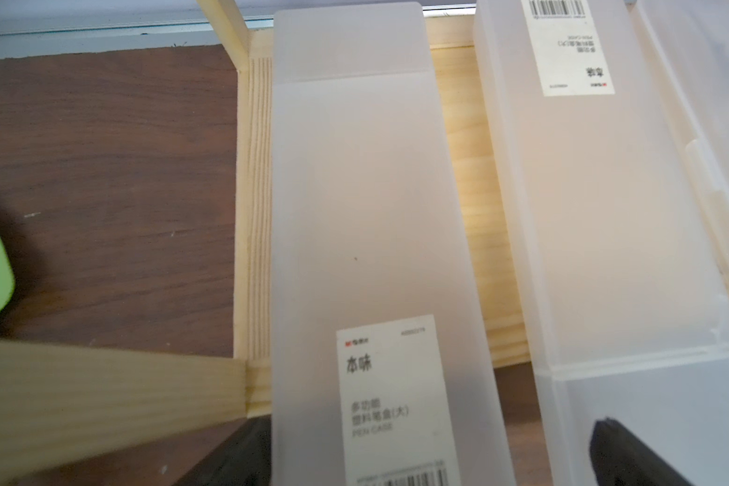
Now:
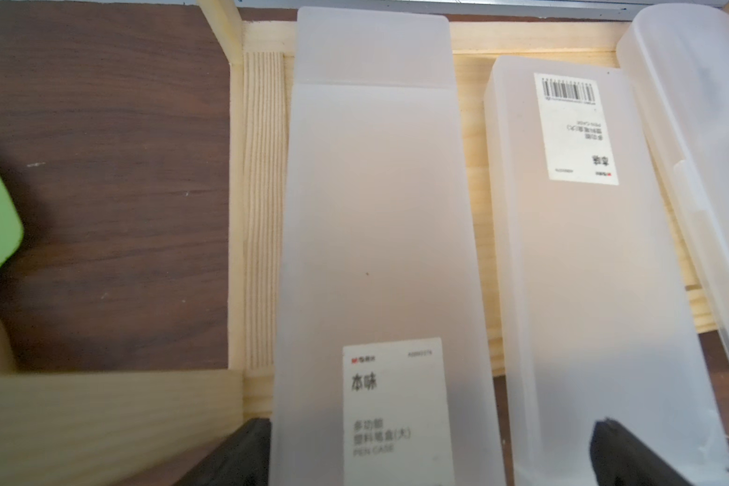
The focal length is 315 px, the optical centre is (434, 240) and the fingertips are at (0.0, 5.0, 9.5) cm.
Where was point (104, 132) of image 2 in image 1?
[95, 178]
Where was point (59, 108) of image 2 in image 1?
[54, 158]
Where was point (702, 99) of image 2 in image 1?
[717, 77]
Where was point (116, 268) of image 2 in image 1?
[103, 314]
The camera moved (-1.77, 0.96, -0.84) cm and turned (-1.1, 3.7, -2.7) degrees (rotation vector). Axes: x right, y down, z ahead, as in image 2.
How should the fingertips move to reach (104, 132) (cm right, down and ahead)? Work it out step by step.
In image 1: (95, 178)
Lens distortion: small
Without the rotation = (95, 178) rotated by (1.1, -3.7, 2.7) degrees = (50, 149)
Shift in x = 50 - 104 = -54 px
Pixels from centre = 50 - 434 = -384 px
Depth = (focal length · move right - pixels from centre · move ahead) / shift = (315 · (-1.77) - (-384) · (-0.84)) / (-54) = (-557.55 - 322.56) / (-54) = -880.11 / (-54) = 16.3 cm
Right of the camera ≈ -17.1 cm
Down from the camera ≈ -5.3 cm
From the fingertips = (right, down, depth) - fingertips = (-17.1, -5.3, 16.3) - (0.0, 5.0, 9.5) = (-17.1, -10.3, 6.8) cm
Between the fingers? no
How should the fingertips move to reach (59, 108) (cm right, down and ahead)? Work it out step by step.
In image 1: (54, 158)
Lens distortion: small
Without the rotation = (54, 158) rotated by (1.1, -3.7, 2.7) degrees = (2, 124)
Shift in x = 2 - 59 = -57 px
Pixels from centre = 2 - 434 = -432 px
Depth = (focal length · move right - pixels from centre · move ahead) / shift = (315 · (-1.77) - (-432) · (-0.84)) / (-57) = (-557.55 - 362.88) / (-57) = -920.43 / (-57) = 16.1 cm
Right of the camera ≈ -19.2 cm
Down from the camera ≈ -6.4 cm
From the fingertips = (right, down, depth) - fingertips = (-19.2, -6.4, 16.1) - (0.0, 5.0, 9.5) = (-19.2, -11.4, 6.6) cm
Between the fingers? no
